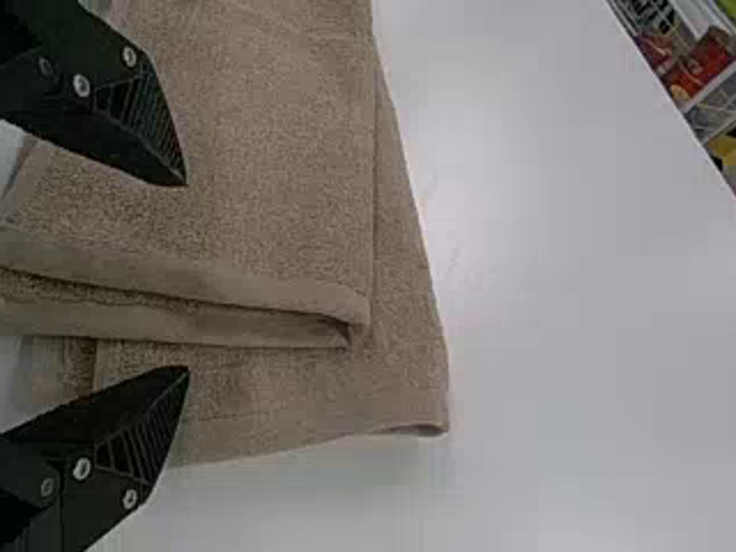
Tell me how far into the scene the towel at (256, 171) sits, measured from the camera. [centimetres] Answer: 25.2 cm
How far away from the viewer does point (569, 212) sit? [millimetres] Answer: 371 mm
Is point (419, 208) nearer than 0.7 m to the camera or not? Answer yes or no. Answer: Yes
